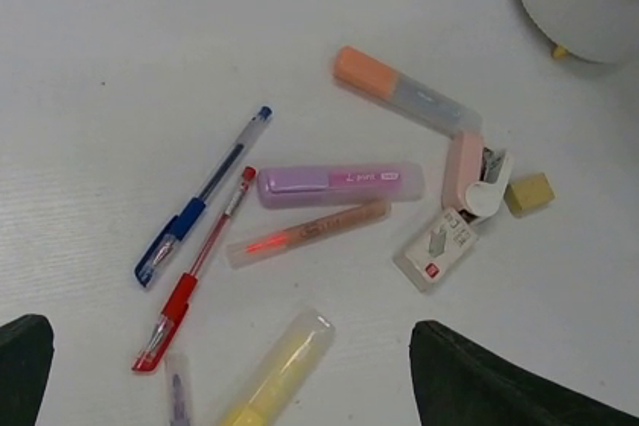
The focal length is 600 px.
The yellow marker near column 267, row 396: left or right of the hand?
Right.
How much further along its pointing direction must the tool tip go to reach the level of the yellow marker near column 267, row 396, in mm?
Around 80 mm.
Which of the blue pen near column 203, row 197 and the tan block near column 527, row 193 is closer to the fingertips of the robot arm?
The blue pen.
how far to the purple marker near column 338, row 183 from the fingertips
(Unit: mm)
Around 260 mm.
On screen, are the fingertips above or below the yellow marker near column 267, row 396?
Above.
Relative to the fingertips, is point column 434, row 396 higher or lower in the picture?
Lower.
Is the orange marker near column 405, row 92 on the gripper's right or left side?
Right.
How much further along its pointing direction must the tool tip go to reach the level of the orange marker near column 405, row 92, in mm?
Around 280 mm.
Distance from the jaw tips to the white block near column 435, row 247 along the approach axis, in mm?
Around 177 mm.
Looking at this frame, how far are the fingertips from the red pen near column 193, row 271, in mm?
Around 219 mm.
